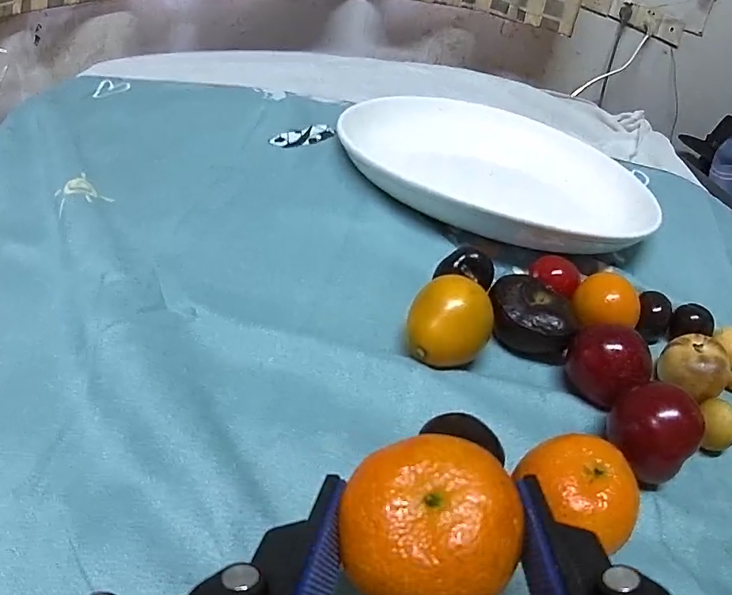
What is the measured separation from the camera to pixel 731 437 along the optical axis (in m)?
0.173

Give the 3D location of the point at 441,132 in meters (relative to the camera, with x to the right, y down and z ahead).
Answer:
(0.066, -0.153, 0.428)

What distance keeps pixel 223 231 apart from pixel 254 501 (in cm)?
16.6

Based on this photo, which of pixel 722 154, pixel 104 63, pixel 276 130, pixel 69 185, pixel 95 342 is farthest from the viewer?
pixel 722 154

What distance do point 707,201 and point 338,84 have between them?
442mm

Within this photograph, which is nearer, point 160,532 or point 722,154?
point 160,532

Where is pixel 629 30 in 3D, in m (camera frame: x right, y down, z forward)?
(0.680, -0.768, 1.049)

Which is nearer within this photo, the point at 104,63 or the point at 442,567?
the point at 442,567

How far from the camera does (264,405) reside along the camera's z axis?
178 mm

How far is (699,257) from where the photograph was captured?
0.325m

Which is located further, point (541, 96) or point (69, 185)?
point (541, 96)

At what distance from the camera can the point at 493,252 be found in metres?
0.289

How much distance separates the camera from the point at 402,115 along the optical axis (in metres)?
0.418

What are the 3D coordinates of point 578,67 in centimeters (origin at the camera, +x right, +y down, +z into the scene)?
(54.5, -64.3, 112.3)

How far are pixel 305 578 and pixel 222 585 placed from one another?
1.5 centimetres

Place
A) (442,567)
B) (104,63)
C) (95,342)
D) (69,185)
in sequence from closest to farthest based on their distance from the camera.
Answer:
1. (442,567)
2. (95,342)
3. (69,185)
4. (104,63)

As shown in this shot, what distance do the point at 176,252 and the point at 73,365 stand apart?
91 millimetres

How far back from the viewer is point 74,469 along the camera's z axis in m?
0.142

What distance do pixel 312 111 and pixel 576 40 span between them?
3.344 ft

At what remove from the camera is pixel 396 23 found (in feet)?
3.441

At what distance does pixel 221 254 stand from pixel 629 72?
133.0 cm

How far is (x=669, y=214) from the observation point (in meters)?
0.379

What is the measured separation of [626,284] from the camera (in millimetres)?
228
